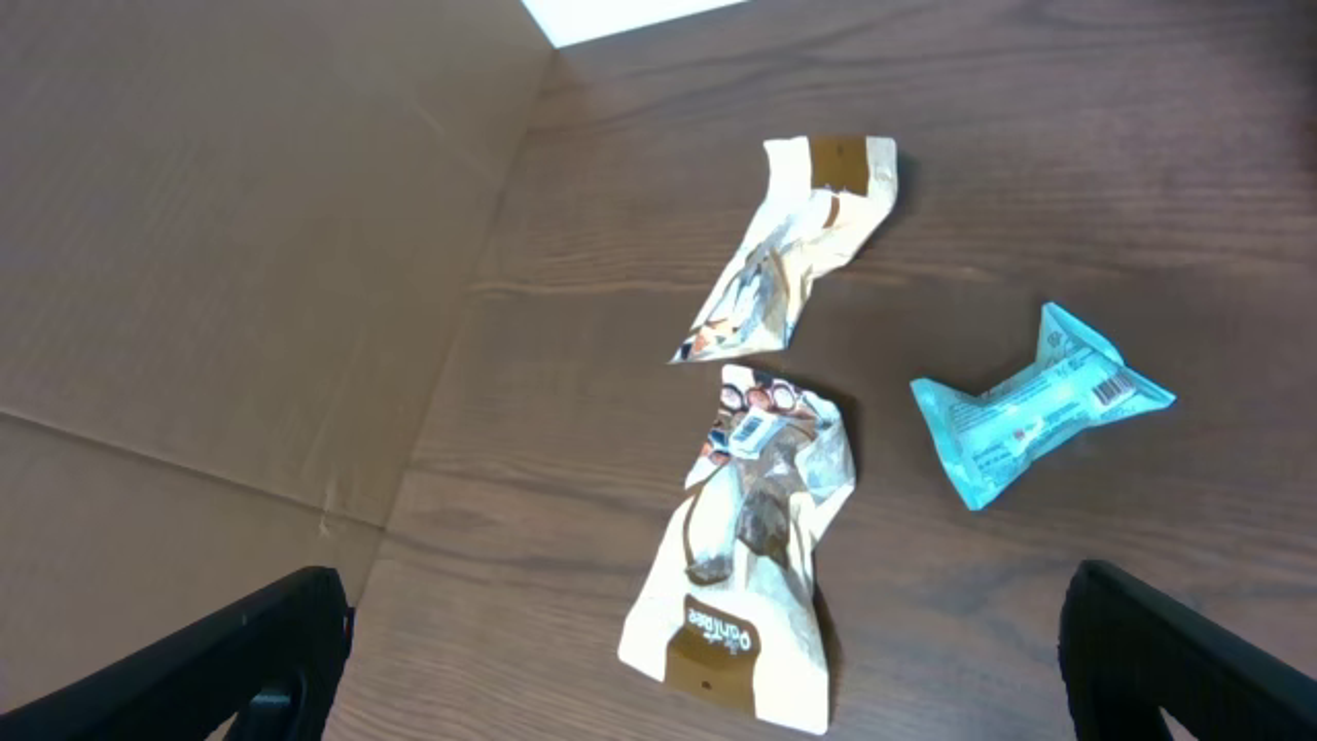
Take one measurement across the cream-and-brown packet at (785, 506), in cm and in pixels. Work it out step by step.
Physical size ~ 20.1 cm
Edges: (716, 700), (824, 400)
Apparent size = sqrt((824 - 716)**2 + (700 - 400)**2) = 319 px
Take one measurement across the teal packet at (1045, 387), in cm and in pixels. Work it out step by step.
Physical size ~ 11.3 cm
Edges: (937, 447), (1116, 350)
Apparent size = sqrt((1116 - 937)**2 + (447 - 350)**2) = 204 px
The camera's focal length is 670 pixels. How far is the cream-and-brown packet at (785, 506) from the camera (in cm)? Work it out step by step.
Distance from the camera = focal length * physical size / apparent size = 670 * 20.1 / 319 = 42.2 cm
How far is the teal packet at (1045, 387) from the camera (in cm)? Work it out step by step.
Distance from the camera = focal length * physical size / apparent size = 670 * 11.3 / 204 = 37.1 cm
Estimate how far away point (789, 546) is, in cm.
42.9
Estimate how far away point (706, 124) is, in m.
0.652
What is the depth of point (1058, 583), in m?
0.377
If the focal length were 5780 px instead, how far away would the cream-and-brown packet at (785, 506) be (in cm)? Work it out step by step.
Distance from the camera = focal length * physical size / apparent size = 5780 * 20.1 / 319 = 364.2 cm
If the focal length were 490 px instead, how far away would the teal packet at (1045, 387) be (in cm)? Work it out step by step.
Distance from the camera = focal length * physical size / apparent size = 490 * 11.3 / 204 = 27.1 cm
